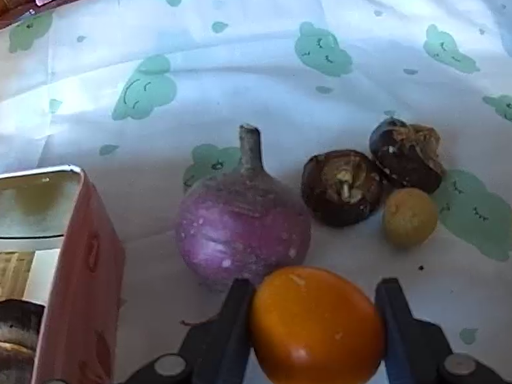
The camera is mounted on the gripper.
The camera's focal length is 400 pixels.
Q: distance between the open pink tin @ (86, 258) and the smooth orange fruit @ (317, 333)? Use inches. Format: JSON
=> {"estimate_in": 3.5}
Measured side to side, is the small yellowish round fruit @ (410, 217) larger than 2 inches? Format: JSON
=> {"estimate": false}
